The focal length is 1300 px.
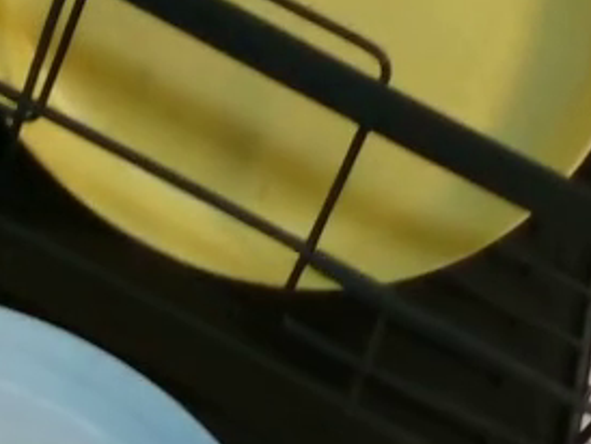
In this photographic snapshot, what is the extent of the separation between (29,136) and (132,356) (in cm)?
7.7

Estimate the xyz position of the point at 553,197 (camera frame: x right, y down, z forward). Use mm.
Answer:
(58, -5, 300)

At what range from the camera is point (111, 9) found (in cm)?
38.6

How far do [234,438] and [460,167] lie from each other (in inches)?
4.78

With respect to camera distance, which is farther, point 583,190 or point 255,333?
point 255,333

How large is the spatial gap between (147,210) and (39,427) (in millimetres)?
78

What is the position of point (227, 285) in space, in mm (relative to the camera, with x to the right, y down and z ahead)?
(-21, 20, 406)

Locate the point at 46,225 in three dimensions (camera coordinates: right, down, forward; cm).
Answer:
(-7.6, 0.1, 39.6)

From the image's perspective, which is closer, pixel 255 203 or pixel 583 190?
pixel 583 190

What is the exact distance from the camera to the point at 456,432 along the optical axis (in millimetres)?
401

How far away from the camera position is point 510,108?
373 millimetres

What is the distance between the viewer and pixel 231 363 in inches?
14.90

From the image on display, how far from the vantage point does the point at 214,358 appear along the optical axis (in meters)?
0.378

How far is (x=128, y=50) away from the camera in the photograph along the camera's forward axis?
39.0cm

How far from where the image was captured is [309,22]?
0.379 m

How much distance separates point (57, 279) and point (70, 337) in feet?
0.077

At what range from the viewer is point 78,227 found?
15.74 inches

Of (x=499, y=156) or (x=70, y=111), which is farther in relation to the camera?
(x=70, y=111)

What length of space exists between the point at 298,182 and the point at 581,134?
85 millimetres

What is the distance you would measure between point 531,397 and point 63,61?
0.604ft

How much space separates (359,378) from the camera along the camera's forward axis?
372mm
